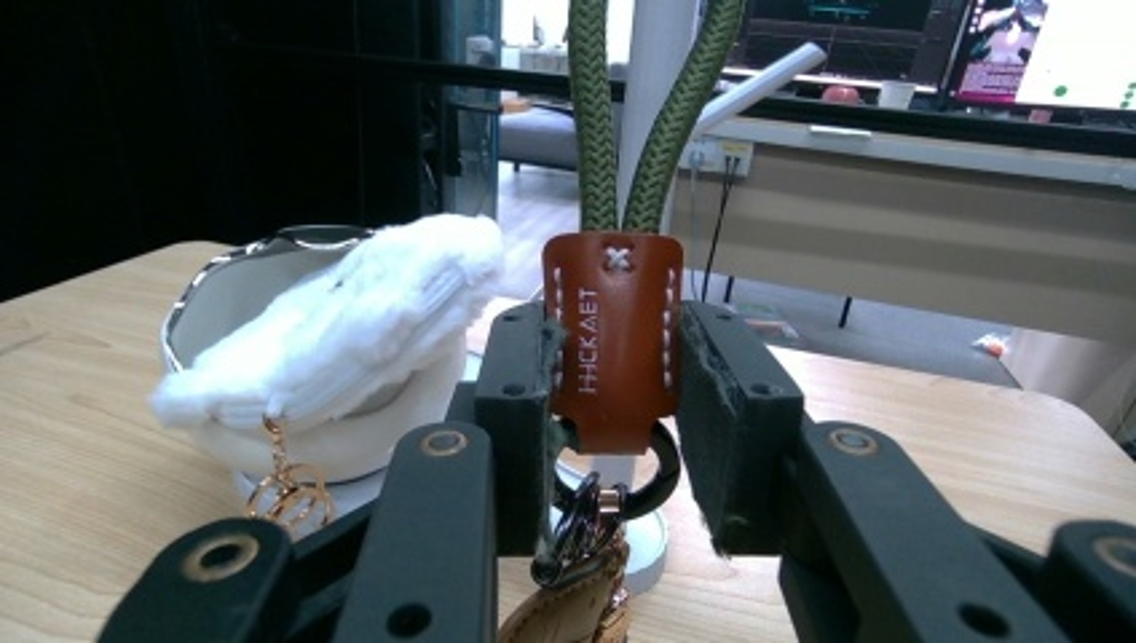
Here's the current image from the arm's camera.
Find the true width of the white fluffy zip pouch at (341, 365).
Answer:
11.5 centimeters
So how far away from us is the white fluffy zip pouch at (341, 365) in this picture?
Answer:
20.2 centimeters
